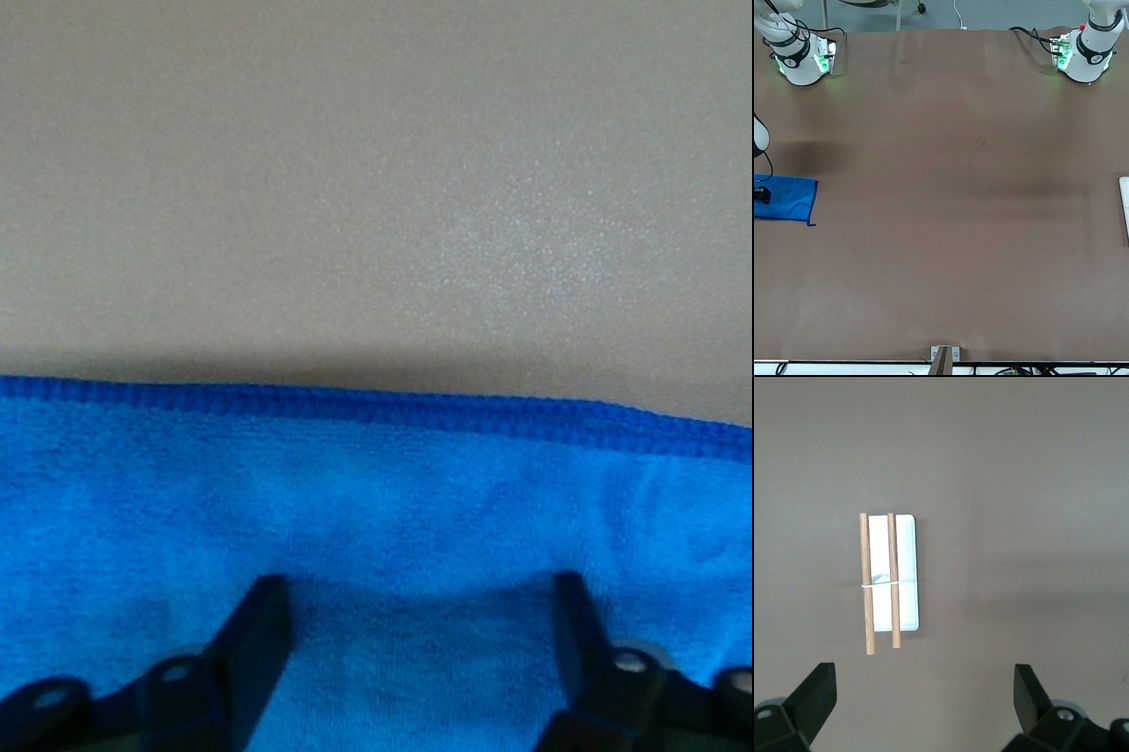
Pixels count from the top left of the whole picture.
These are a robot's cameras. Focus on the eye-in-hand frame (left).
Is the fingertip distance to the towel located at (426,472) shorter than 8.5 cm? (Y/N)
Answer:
Y.
